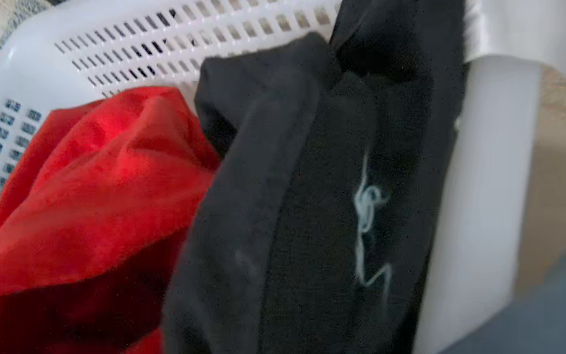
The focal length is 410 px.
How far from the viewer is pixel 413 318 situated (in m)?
0.101

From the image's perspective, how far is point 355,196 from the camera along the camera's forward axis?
0.337ft

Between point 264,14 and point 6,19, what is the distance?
0.294m

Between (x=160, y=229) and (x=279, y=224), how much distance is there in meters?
0.057

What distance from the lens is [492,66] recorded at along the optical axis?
0.109 meters

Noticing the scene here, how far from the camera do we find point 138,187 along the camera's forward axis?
0.472 ft

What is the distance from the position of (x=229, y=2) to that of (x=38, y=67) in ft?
0.593

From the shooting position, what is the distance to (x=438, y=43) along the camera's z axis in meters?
0.109

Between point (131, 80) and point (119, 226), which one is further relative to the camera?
point (131, 80)

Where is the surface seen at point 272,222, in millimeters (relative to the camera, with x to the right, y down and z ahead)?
(-2, 11, 96)

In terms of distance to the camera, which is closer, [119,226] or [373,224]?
[373,224]

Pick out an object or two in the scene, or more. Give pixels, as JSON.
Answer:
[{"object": "white perforated basket", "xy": [487, 193]}]

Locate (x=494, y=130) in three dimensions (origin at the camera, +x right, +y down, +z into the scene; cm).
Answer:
(5.6, -1.1, 10.5)

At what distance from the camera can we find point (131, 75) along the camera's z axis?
27.9 cm

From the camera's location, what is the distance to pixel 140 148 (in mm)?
154

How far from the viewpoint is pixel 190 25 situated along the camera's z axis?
0.706ft

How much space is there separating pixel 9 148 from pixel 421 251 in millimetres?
300
